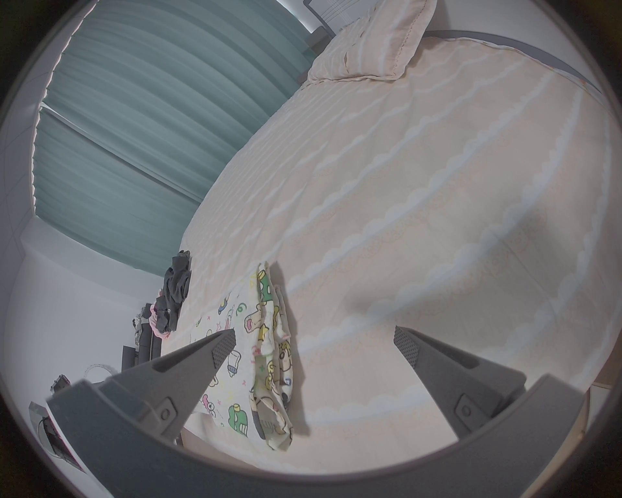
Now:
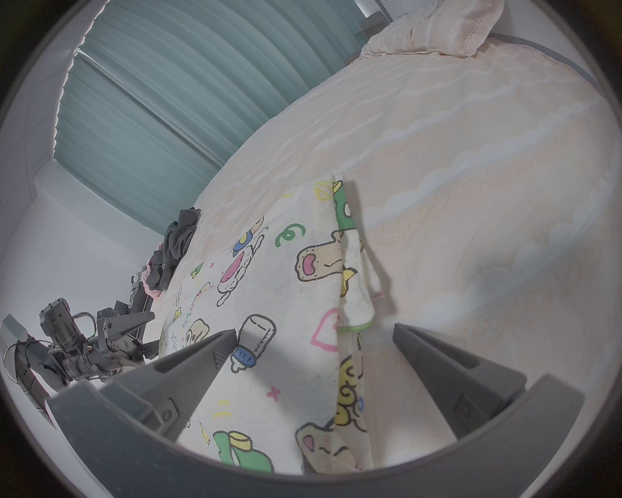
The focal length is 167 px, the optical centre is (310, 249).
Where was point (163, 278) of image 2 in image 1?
[170, 321]
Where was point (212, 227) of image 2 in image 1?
[205, 275]
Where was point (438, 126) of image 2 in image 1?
[342, 202]
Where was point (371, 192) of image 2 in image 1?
[298, 265]
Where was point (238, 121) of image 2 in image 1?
[208, 157]
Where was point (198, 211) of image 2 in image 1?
[188, 254]
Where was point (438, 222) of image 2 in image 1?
[327, 289]
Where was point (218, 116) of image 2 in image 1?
[188, 155]
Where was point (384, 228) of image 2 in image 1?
[303, 292]
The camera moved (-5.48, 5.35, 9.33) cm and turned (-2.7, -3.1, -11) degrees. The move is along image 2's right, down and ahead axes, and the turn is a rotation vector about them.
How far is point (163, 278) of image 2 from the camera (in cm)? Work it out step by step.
Match in image 1: (170, 321)
Lens distortion: too large to triangulate
Depth ≈ 47.9 cm
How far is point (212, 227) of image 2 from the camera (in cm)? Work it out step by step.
Match in image 1: (205, 275)
Lens distortion: too large to triangulate
Depth ≈ 38.4 cm
